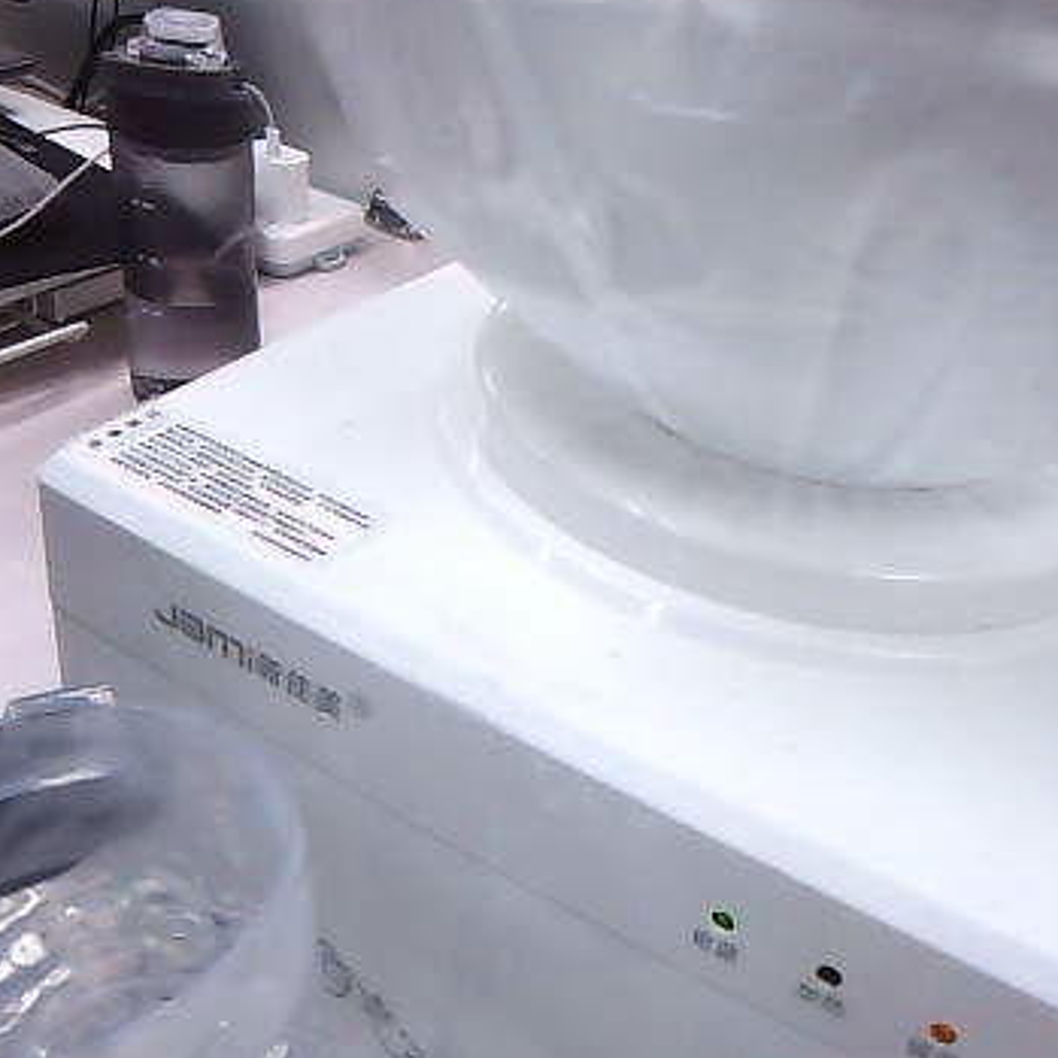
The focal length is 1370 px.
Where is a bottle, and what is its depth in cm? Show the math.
Pixel: (183, 110)
Edge pixels: (121, 207), (254, 194)
Apparent size = sqrt((254 - 121)^2 + (207 - 194)^2) = 134 px
Actual size ≈ 6.5 cm
Distance from the camera = focal length * actual size / apparent size = 1370 * 6.5 / 134 = 66.5 cm
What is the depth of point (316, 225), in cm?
90.0
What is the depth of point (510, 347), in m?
0.370
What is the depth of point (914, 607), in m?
0.319
